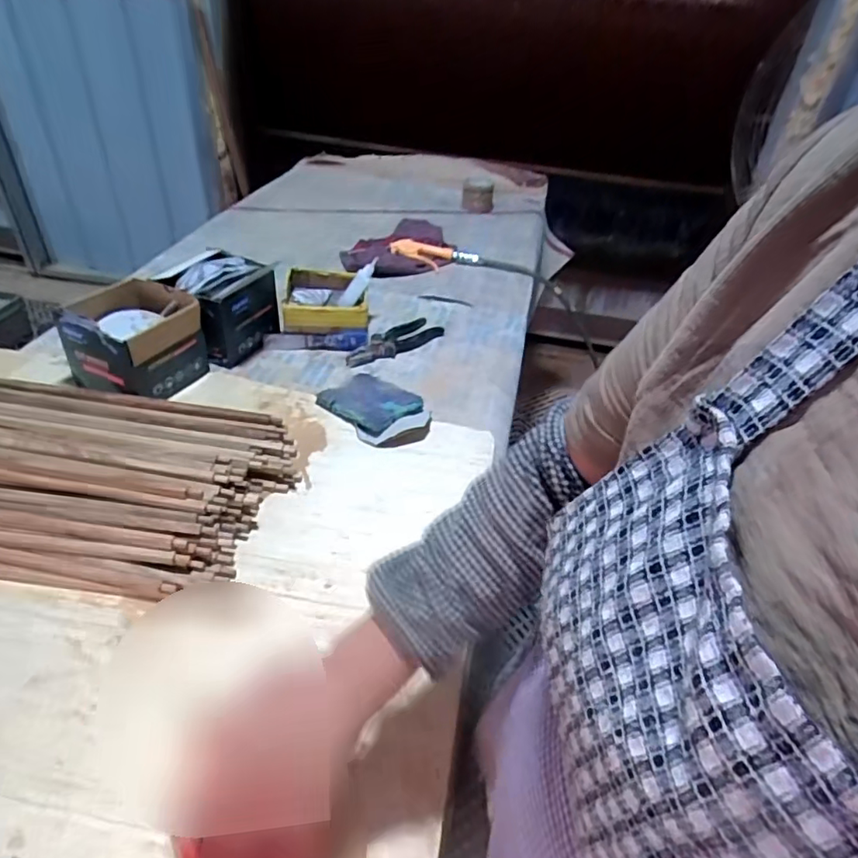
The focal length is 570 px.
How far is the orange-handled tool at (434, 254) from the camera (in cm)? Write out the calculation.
Edges: (389, 245), (480, 263)
Physical size across the line of sight ≈ 19.9 cm
Apparent size = sqrt((480 - 389)^2 + (263 - 245)^2) = 93 px
Distance = focal length * physical size / apparent size = 570 * 19.9 / 93 = 122.0 cm
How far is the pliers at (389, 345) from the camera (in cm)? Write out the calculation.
Edges: (346, 363), (443, 327)
Physical size across the line of sight ≈ 17.3 cm
Apparent size = sqrt((443 - 346)^2 + (363 - 327)^2) = 103 px
Distance = focal length * physical size / apparent size = 570 * 17.3 / 103 = 95.7 cm
